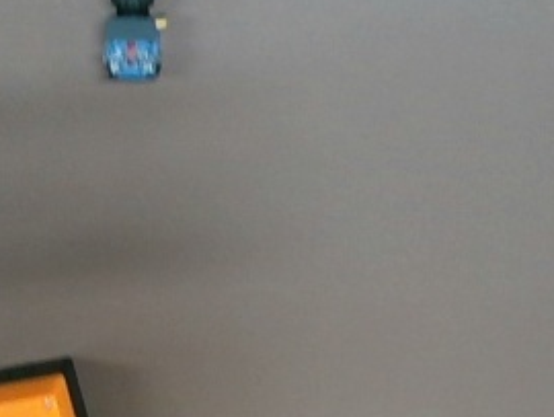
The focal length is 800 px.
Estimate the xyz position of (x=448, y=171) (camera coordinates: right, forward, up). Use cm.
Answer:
(12.2, 57.6, 2.6)

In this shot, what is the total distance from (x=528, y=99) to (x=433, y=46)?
78 mm

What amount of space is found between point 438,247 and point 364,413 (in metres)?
0.146

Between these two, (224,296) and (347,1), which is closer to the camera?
(347,1)

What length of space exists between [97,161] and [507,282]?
1.035 ft

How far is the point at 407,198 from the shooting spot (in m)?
0.579

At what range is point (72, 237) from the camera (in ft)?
1.885

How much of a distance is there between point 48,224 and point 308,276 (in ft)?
0.638

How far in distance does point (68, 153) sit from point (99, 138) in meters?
0.025

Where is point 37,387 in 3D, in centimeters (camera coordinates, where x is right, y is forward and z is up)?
(-17.1, 55.8, -12.8)

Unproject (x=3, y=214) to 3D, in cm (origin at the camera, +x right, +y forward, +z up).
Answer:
(-19.9, 56.8, -0.5)

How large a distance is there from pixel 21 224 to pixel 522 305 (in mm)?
377

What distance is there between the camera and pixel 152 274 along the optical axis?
1.920 ft

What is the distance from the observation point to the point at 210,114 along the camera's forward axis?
0.556m

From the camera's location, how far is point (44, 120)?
1.810 feet

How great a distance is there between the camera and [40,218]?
57.0 centimetres

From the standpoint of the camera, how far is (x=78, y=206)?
569 millimetres

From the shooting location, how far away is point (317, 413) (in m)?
0.622

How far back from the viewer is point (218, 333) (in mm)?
600

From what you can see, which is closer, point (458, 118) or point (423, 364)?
point (458, 118)

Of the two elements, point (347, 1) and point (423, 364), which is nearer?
point (347, 1)
